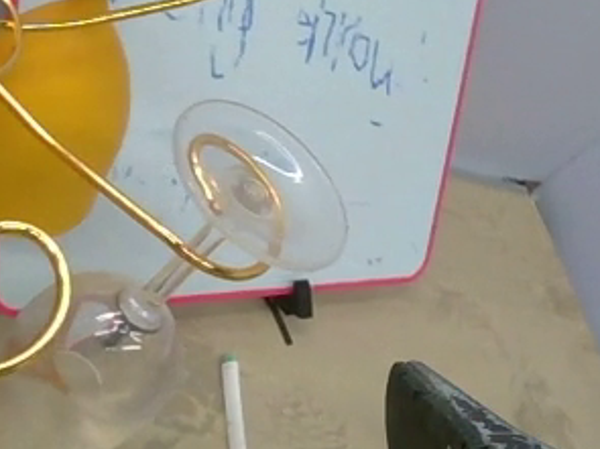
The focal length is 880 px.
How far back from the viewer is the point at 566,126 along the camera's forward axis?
1027 millimetres

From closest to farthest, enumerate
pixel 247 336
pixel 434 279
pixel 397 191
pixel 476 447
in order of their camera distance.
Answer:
pixel 476 447, pixel 247 336, pixel 397 191, pixel 434 279

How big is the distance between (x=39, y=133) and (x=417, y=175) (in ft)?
1.76

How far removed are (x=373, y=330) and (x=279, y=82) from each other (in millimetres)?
259

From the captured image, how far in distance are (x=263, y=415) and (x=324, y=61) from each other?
0.27 m

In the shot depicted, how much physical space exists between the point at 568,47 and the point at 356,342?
0.38m

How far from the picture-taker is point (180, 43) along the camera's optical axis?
0.58 meters

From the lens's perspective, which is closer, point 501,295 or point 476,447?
point 476,447

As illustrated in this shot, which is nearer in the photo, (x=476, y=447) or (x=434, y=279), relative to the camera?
(x=476, y=447)

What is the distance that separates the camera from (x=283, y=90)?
64.4 cm

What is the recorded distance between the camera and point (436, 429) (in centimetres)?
11.6

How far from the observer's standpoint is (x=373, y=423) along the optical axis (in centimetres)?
72.3

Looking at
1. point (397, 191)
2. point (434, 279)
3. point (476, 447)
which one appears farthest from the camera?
point (434, 279)

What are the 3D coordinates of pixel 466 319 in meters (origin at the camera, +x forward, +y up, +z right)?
(0.873, -0.094, 0.161)

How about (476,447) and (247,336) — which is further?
(247,336)

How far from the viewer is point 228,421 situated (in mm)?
634

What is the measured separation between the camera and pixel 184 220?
24.26 inches

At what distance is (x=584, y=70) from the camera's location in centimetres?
94.5

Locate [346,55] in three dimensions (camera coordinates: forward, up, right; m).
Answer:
(0.676, 0.129, 0.034)

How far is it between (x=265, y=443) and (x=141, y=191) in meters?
0.21

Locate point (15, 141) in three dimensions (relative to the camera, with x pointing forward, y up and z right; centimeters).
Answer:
(36.2, 3.5, -12.1)

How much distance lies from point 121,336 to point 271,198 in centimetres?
8.6

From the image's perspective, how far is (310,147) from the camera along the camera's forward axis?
678 mm
